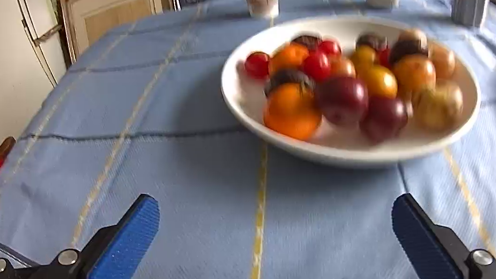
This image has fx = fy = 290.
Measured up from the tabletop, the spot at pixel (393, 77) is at 3.8 cm.
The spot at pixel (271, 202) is 0.0 cm above the tabletop.
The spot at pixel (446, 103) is 4.3 cm above the tabletop.
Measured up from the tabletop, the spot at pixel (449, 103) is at 4.3 cm.
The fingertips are 6.5 cm off the tabletop.
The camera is 17.5 cm above the tabletop.
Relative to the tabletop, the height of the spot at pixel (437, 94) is 4.6 cm.
